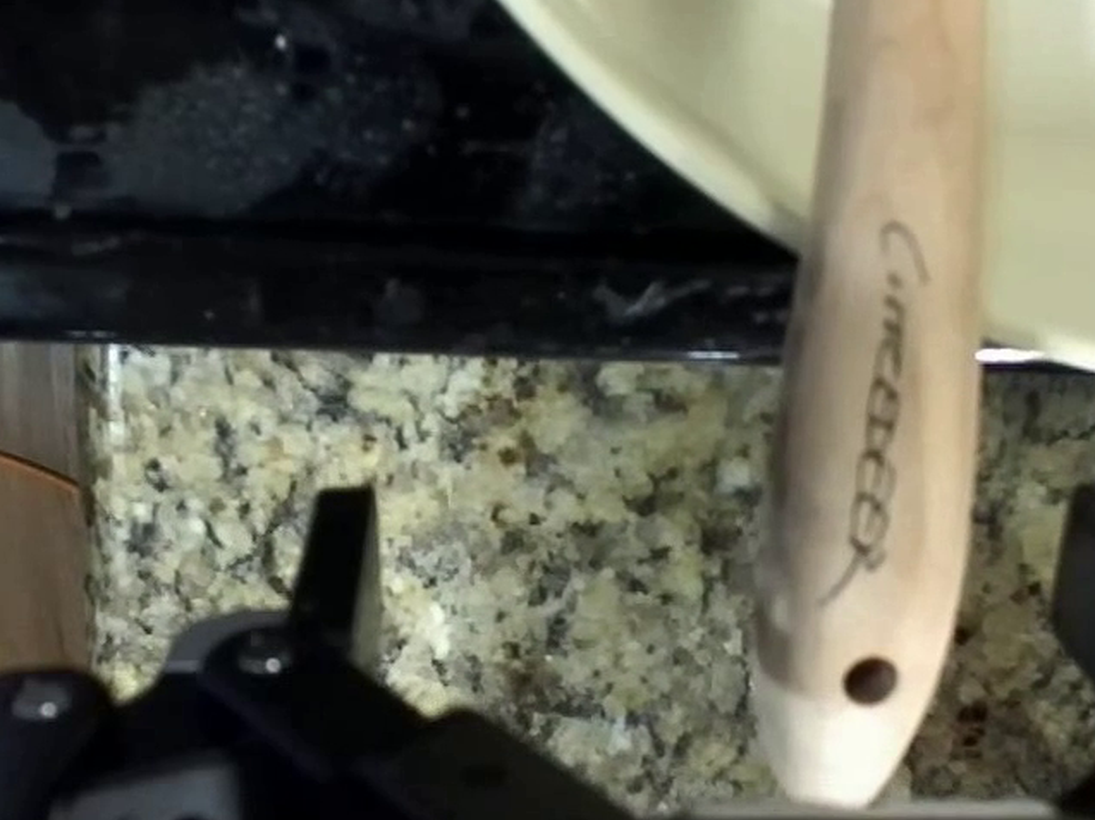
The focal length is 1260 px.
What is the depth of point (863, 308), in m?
0.132
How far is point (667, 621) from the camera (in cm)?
30.2
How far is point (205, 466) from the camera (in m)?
0.284
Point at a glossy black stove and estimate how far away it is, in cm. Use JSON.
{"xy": [23, 62], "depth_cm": 20.4}
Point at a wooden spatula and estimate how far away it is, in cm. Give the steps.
Location: (870, 501)
Endpoints: (799, 286), (980, 306)
Size in the image = √((980 − 799)² + (306 − 286)²) = 182 px
Real size ≈ 1.9 cm
Depth = focal length × real size ÷ size in the image = 1260 × 1.9 ÷ 182 = 13.2 cm
